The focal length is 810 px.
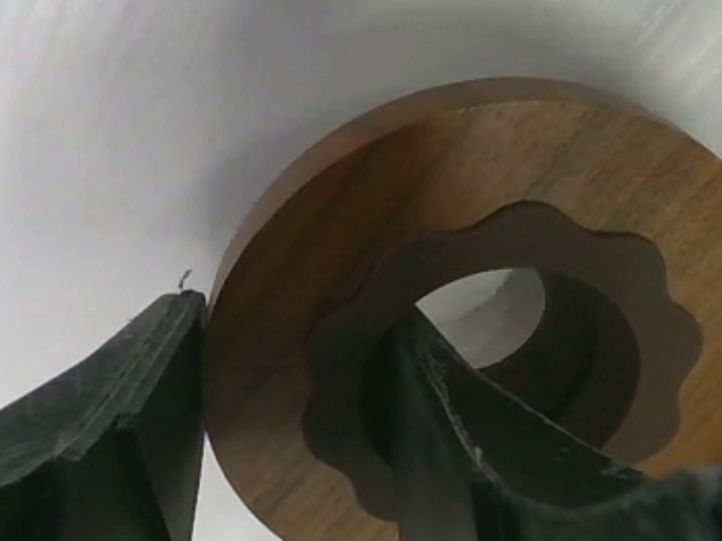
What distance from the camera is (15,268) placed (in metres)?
0.17

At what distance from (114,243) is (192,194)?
0.068ft

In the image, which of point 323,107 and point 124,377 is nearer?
point 124,377

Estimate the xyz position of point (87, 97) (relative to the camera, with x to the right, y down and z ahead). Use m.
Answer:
(-0.050, -0.032, 0.143)

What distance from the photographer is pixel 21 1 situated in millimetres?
132

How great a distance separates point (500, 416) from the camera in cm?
9.1

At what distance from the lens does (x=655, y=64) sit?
145 mm

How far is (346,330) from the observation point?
127mm

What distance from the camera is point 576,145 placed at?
11.9cm

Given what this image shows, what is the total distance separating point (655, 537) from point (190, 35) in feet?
0.40

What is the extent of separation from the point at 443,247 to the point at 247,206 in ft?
0.17

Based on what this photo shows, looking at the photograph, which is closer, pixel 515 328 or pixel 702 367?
pixel 702 367

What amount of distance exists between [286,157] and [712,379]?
85mm

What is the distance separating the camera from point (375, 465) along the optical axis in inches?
5.50

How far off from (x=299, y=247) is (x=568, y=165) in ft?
0.14

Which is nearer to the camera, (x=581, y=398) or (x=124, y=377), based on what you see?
(x=124, y=377)

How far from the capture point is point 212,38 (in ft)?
0.45

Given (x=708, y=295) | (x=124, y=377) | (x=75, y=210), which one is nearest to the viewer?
(x=124, y=377)

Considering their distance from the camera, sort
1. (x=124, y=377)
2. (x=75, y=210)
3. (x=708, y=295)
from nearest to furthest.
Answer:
(x=124, y=377) < (x=708, y=295) < (x=75, y=210)

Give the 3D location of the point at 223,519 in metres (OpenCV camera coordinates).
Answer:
(-0.036, 0.065, 0.213)

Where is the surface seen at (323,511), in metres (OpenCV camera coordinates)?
(-0.007, 0.042, 0.144)

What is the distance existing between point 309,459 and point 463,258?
1.73 inches

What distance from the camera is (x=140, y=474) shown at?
9.3 centimetres
